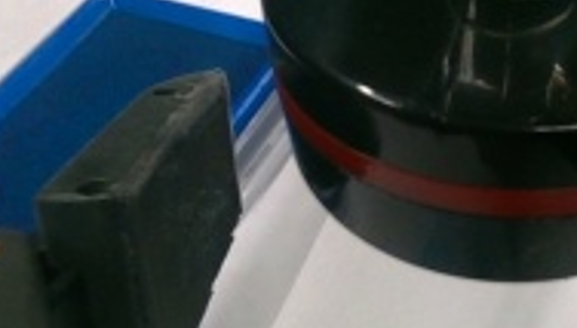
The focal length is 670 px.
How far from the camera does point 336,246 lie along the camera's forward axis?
17.6 cm

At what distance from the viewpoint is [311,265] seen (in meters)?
0.17

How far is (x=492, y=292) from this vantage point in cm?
15.6

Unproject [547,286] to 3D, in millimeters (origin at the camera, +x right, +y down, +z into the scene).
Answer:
(62, 30, 153)

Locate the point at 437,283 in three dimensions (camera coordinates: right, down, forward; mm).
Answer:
(37, 30, 161)

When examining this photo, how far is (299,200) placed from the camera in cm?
18.8

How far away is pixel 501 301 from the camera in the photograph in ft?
0.51

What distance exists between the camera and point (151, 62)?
217 millimetres

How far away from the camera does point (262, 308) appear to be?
0.17 m

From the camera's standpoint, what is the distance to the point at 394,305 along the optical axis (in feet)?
0.53

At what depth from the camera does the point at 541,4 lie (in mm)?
61
